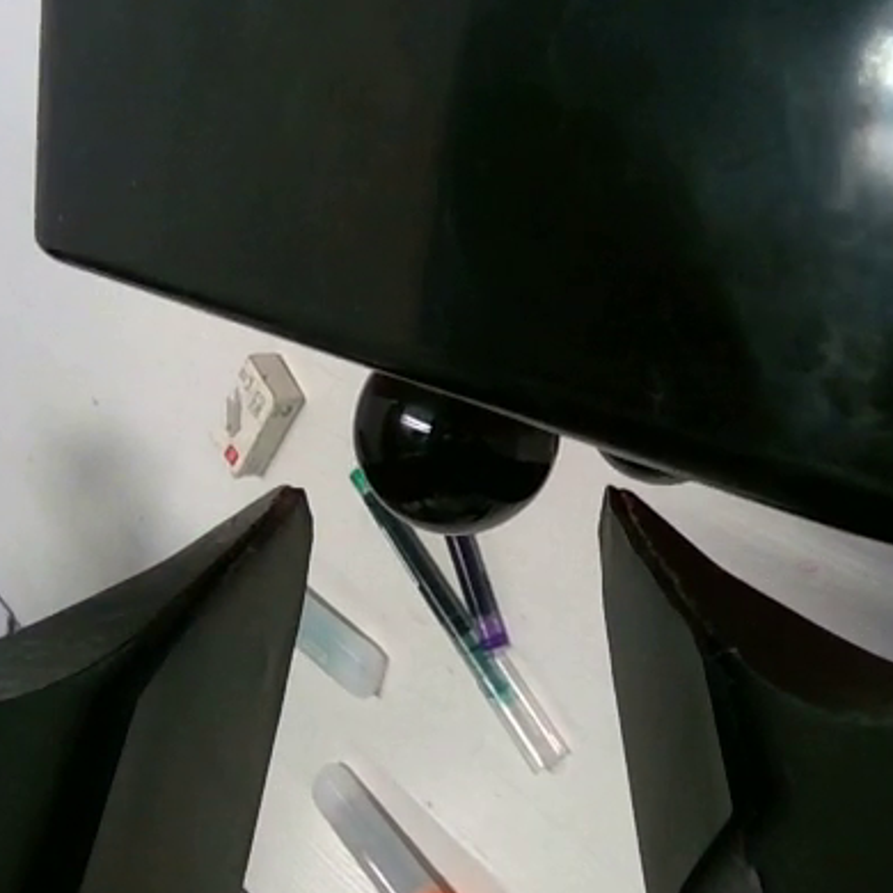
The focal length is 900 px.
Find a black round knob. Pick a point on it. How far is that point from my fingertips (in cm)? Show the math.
Where the fingertips would meet: at (454, 509), depth: about 14.9 cm
Black round knob: at (449, 463), depth: about 12.6 cm
Ahead = object depth - fingertip depth = 12.6 - 14.9 = -2.3 cm
Right of the fingertips: about 0.0 cm
Down from the fingertips: about -0.9 cm
Total distance = sqrt(ahead^2 + right^2 + down^2) = sqrt((-2.3)^2 + 0.0^2 + (-0.9)^2) = 2.5 cm
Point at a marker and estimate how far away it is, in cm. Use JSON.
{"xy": [495, 672], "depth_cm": 33.8}
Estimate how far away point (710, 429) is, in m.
0.072
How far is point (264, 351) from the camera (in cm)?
43.2
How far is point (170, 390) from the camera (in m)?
0.497
